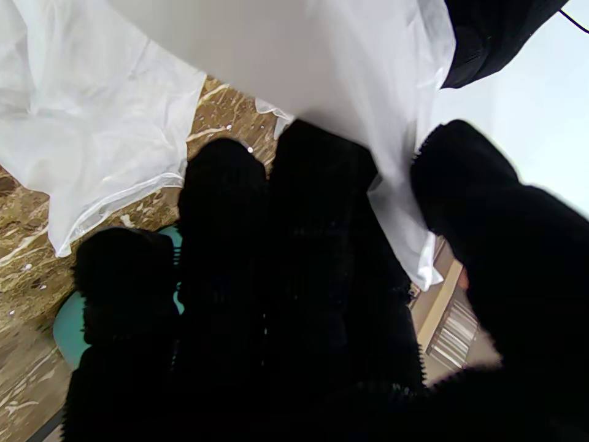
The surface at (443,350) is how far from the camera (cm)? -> 73
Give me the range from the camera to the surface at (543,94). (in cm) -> 92
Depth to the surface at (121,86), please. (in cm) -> 17
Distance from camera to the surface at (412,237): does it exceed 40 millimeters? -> Yes.
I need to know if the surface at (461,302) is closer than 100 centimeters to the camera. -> Yes.
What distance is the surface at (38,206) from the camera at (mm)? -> 184
